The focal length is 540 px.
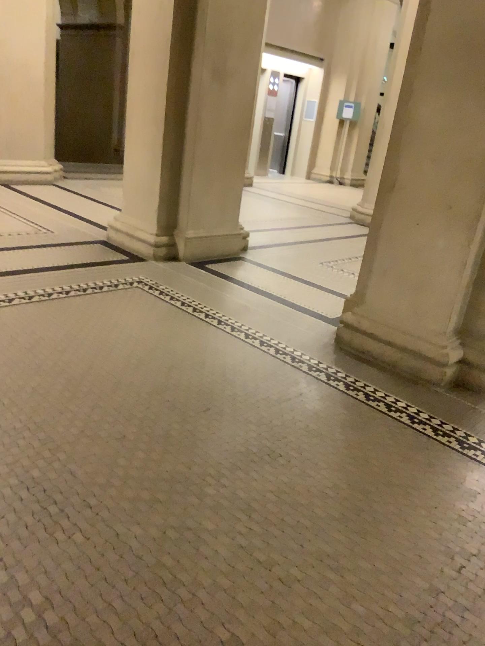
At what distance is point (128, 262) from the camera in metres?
4.43

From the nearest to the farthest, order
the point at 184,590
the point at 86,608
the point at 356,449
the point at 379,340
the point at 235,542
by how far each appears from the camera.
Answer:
the point at 86,608, the point at 184,590, the point at 235,542, the point at 356,449, the point at 379,340

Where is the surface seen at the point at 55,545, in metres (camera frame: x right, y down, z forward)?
(-0.55, 0.68, 1.59)

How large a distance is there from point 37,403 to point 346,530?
4.44ft

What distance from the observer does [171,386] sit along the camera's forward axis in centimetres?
258

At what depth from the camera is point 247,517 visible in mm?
1812

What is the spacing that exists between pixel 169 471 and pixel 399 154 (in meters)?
2.15

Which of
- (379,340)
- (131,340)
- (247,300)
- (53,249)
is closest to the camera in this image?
(131,340)

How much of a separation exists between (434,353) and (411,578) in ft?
5.21

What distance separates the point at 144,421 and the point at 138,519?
58 cm

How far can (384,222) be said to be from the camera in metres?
3.19

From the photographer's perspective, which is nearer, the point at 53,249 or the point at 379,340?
the point at 379,340

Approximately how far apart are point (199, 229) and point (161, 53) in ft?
4.71

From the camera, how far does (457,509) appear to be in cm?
198

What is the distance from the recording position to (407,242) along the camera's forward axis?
121 inches

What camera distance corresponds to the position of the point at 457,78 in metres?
2.73

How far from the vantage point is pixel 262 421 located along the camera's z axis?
240 centimetres

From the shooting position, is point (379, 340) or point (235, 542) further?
point (379, 340)

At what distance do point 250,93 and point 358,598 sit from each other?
4.19 m

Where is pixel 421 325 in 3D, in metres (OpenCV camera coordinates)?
(1.03, 0.05, 3.06)

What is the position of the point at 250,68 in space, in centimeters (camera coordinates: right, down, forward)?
(7, -212, 460)

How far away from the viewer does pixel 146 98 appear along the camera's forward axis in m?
4.48

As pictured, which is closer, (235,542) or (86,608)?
(86,608)
